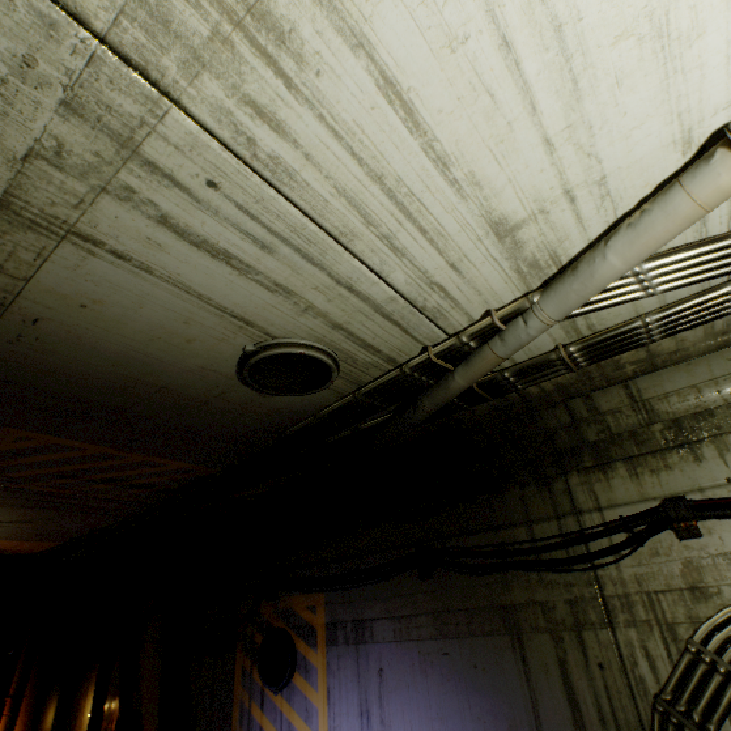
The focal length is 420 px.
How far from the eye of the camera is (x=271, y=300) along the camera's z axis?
287 centimetres

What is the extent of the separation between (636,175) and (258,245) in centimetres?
210

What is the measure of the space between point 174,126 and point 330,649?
6548 mm

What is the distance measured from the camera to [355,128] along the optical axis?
1917mm

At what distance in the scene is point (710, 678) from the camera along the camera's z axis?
3405 millimetres

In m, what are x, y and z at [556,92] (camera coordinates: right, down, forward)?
(0.84, -1.19, 1.83)

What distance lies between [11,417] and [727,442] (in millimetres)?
6872

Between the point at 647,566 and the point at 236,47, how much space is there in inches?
204

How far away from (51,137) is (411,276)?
1.91 m

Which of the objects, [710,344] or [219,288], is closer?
[219,288]

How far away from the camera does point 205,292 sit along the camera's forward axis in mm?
2758

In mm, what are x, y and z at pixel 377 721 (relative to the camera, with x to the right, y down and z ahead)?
(158, 4490, 5132)

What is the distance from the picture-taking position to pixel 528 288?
2.95 metres

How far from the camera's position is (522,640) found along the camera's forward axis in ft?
14.6

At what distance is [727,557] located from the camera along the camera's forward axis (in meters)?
3.66

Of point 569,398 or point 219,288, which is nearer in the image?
point 219,288

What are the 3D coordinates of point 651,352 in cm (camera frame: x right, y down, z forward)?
(274, -12, 388)

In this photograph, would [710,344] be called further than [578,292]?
Yes

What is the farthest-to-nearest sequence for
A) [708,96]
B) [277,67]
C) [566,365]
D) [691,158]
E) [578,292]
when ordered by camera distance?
[566,365] > [578,292] > [691,158] > [708,96] > [277,67]

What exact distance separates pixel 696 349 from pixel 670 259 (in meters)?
1.89

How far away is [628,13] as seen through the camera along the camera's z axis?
1601 mm

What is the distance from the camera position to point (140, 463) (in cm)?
533

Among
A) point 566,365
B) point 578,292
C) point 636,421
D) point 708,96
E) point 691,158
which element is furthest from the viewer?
point 636,421
